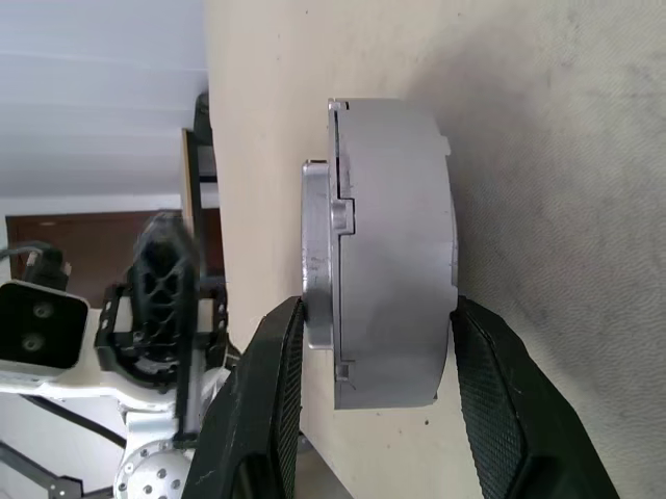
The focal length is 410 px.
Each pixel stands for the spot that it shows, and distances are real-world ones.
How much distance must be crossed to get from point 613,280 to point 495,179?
0.040 m

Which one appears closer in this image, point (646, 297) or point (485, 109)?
point (646, 297)

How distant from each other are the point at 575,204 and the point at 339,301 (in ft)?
0.193

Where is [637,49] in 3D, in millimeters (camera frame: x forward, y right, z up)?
(79, 60, 39)

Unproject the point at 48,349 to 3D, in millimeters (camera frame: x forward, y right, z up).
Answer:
(187, -130, -46)

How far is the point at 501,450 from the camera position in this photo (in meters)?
0.067

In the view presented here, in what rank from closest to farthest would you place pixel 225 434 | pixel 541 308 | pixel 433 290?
pixel 225 434
pixel 433 290
pixel 541 308

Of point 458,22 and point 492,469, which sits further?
point 458,22

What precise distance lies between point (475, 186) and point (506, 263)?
2.5 centimetres

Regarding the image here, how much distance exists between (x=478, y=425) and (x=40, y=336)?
0.641 feet

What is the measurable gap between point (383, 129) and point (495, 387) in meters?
0.057

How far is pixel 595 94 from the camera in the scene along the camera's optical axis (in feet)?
0.285

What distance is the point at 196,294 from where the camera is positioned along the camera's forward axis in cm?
16.7

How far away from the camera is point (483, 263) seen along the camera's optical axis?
12.1cm

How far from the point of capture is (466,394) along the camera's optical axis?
0.084 m

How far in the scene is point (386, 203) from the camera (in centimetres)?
8.3

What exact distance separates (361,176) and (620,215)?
2.13 inches

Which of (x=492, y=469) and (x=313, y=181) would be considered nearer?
(x=492, y=469)

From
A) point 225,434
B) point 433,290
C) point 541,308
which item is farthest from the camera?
point 541,308

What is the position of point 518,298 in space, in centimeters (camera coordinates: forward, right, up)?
(11.0, 5.1, -1.3)

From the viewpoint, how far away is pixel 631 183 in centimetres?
8.2

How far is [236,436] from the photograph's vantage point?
0.060 metres

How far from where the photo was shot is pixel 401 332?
0.277 ft
